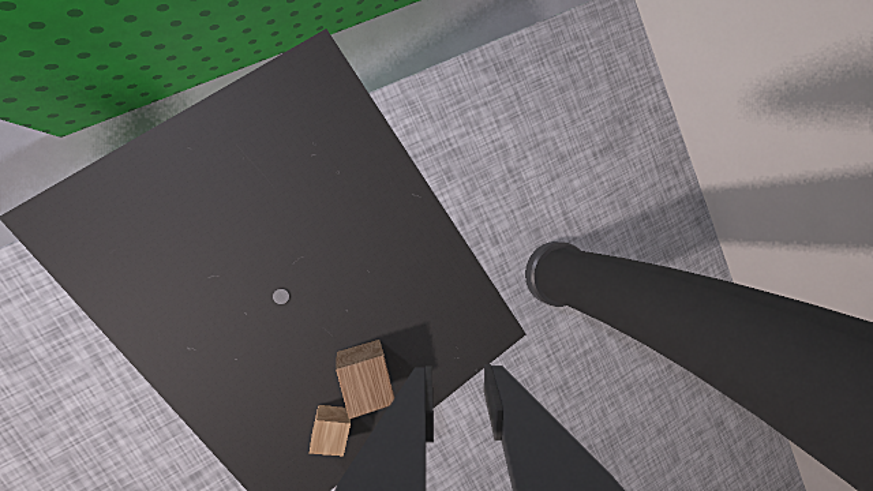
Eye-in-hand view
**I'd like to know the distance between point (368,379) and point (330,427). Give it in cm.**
7.9

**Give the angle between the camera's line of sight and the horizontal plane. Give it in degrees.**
76

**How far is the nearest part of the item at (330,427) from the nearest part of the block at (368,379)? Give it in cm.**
1.6

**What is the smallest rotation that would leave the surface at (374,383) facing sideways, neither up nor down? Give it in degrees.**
90

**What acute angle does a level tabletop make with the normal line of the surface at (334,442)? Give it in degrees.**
90

